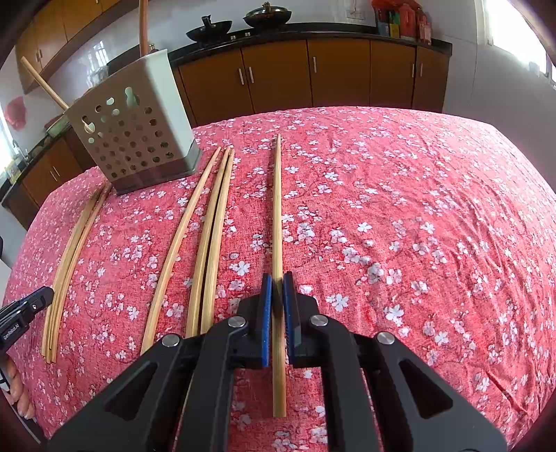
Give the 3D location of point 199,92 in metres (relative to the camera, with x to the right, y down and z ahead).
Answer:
(-0.461, -0.792, 1.039)

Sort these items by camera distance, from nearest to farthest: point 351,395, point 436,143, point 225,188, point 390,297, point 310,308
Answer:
1. point 351,395
2. point 310,308
3. point 390,297
4. point 225,188
5. point 436,143

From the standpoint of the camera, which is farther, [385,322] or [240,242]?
[240,242]

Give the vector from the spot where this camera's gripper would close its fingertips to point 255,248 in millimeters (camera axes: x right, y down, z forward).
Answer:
(-16, -21, 20)

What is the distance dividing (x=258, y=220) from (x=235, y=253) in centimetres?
3.3

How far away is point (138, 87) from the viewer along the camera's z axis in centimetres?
13.3

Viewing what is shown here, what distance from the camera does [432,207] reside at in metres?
0.151

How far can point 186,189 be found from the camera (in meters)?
0.206

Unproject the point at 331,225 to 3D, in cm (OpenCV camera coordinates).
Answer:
(3.9, 0.0, 15.3)

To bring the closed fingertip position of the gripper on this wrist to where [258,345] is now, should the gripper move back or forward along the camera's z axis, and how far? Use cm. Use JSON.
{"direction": "back", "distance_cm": 6.4}

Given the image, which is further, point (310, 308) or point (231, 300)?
point (231, 300)

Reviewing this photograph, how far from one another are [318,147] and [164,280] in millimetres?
199

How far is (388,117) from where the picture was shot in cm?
27.1

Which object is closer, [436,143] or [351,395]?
[351,395]

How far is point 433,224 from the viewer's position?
140mm

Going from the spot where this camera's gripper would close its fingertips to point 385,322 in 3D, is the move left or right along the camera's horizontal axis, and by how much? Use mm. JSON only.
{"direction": "right", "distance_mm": 61}

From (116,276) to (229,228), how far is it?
0.114 m

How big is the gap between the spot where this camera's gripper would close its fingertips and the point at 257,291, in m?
0.014

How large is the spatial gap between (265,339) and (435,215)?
164 mm

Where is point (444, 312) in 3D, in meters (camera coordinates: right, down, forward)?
(0.105, 0.054, 0.097)

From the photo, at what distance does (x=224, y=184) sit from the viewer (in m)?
0.193

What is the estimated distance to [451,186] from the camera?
6.49 inches

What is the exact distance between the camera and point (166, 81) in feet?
0.512

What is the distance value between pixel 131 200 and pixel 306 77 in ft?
4.088

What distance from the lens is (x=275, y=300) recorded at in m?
0.115

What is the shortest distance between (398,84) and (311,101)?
2.176 ft

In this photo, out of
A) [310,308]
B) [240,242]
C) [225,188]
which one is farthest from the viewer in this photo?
[225,188]
